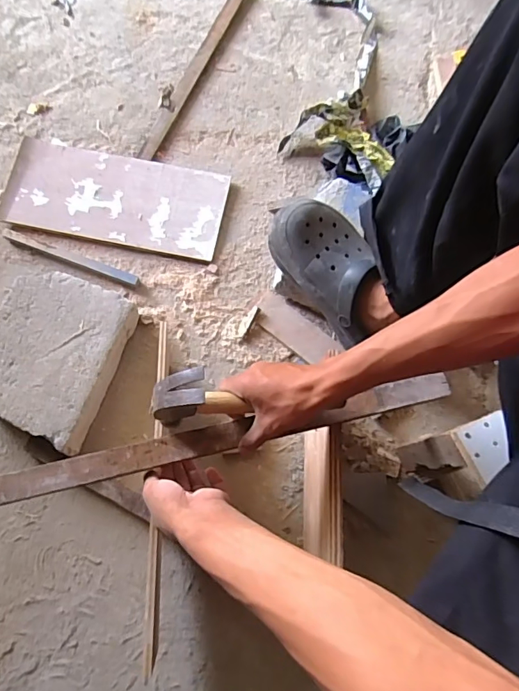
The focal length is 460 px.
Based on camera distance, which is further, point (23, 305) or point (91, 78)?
point (91, 78)

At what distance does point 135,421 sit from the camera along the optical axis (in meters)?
0.705

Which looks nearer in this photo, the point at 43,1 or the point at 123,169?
the point at 123,169

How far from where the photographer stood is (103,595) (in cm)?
62.5

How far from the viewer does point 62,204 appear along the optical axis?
797mm

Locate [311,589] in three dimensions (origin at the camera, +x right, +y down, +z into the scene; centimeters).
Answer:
(3.5, 17.7, 33.3)

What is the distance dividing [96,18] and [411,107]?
68.8 cm

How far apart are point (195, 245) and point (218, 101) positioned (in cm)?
33.4

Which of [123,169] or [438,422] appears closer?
[438,422]

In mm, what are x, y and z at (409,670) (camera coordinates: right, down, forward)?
(86, 192, 277)

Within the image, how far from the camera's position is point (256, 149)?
889 mm

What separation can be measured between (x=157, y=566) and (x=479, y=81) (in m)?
0.563

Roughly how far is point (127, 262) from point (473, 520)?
637mm

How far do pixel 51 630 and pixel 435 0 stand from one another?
55.16 inches

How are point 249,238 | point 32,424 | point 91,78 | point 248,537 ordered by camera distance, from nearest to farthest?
1. point 248,537
2. point 32,424
3. point 249,238
4. point 91,78

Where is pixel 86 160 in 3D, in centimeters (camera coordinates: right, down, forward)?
(-33.0, -34.7, 83.1)

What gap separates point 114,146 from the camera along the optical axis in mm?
865

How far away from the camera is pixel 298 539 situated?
670 mm

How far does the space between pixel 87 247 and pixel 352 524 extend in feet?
2.080

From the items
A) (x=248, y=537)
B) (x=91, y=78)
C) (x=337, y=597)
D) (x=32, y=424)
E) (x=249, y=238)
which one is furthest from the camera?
(x=91, y=78)

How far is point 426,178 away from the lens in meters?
0.514

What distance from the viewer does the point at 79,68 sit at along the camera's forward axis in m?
0.923

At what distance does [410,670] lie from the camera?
27.7cm
